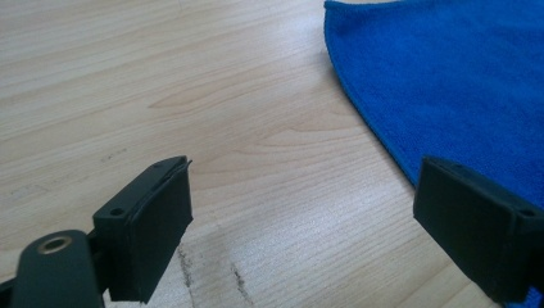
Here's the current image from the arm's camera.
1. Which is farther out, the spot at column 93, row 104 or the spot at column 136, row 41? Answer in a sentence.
The farther one is the spot at column 136, row 41.
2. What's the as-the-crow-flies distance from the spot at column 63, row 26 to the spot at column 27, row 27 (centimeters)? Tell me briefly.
~2.5 centimeters
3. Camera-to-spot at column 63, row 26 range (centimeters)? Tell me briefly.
Around 21.3 centimeters.
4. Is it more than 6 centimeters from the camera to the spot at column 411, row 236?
yes
